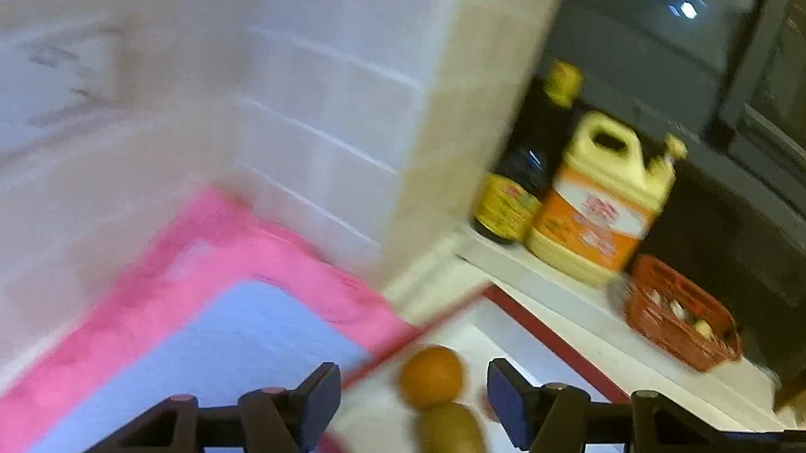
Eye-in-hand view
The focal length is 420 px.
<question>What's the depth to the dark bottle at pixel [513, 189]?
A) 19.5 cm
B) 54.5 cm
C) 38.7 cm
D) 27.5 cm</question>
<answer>B</answer>
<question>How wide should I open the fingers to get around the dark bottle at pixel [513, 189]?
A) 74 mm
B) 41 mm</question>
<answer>A</answer>
